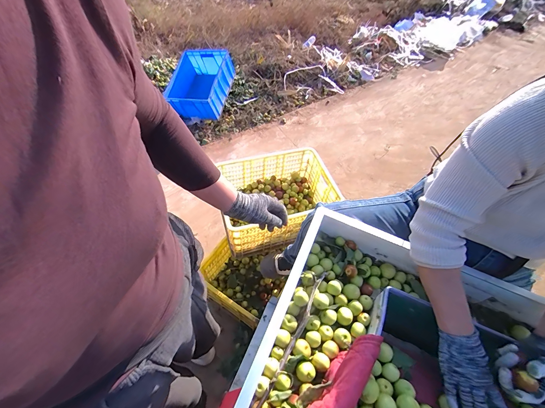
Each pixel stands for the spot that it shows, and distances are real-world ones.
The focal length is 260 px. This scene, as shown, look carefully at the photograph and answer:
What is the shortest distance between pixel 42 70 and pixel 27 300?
14.4 cm

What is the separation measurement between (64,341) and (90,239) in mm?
71

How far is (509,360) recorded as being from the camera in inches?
18.68

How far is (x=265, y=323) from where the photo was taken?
0.969 metres

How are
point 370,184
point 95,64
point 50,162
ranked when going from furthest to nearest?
point 370,184 → point 95,64 → point 50,162

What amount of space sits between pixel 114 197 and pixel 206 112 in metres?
2.003

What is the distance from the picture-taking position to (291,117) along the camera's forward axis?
89.40 inches

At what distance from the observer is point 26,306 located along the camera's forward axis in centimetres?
16.4

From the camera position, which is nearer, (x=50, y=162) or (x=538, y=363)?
(x=50, y=162)

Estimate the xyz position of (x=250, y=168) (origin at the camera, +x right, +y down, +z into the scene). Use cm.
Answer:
(-10.2, -16.7, 121.1)

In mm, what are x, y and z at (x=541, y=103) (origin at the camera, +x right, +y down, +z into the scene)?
(416, -156, 404)

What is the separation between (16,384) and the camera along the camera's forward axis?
0.527 ft

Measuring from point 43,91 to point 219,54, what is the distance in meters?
2.364

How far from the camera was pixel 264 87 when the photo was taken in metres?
2.445

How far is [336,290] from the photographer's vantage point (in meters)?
0.607

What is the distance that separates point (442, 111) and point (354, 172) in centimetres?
118.9

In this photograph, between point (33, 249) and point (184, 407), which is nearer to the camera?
point (33, 249)

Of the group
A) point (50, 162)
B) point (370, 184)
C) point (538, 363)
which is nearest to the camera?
point (50, 162)

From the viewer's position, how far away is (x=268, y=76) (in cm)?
256.1

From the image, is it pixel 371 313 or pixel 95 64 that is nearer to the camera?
pixel 95 64

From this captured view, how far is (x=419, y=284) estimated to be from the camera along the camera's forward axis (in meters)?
0.660

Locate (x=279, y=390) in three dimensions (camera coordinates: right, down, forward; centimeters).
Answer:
(1.4, 34.5, 48.6)

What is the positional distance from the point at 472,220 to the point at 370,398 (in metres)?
0.373
